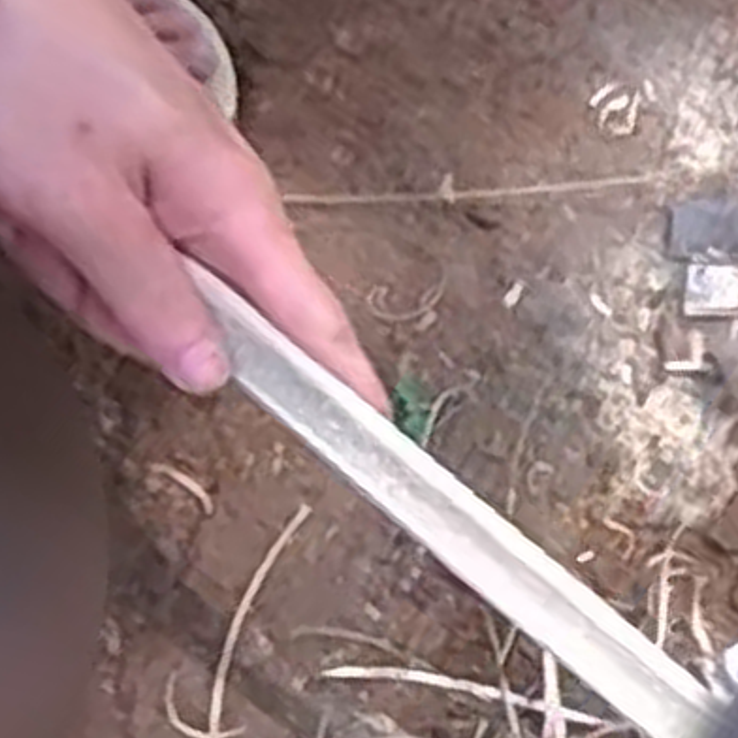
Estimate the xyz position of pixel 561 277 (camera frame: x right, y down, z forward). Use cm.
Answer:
(9.4, -4.4, 71.3)

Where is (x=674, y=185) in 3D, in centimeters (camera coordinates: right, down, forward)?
(15.3, -9.1, 73.0)

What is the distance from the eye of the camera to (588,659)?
0.408 meters

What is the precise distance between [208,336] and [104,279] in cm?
3.3

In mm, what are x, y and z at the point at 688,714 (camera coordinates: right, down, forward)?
(90, 98, 399)

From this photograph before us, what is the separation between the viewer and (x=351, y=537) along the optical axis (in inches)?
26.91

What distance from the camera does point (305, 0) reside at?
0.790 m

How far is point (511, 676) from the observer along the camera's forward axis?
651mm

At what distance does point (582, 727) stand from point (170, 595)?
7.95 inches

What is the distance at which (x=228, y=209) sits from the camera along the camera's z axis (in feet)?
1.317

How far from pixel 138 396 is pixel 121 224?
1.078 feet

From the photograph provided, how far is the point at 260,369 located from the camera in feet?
1.382

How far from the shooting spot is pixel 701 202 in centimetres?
72.4

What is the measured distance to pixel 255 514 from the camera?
695 mm

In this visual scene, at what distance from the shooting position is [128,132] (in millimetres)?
389
